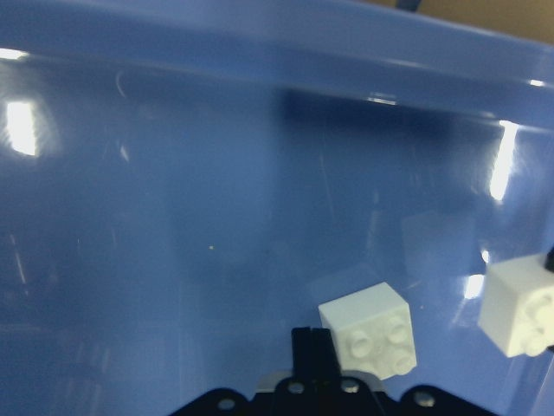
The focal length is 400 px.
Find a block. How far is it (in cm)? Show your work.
Pixel: (368, 321)
Opposite edges: (357, 292), (387, 377)
Apparent size = √((387 - 357)² + (377 - 292)²) = 90 px
Actual size ≈ 3.6 cm
Depth = focal length × actual size / apparent size = 400 × 3.6 / 90 = 16.0 cm
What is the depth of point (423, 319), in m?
0.189
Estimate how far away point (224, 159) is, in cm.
14.2
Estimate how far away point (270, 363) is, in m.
0.174
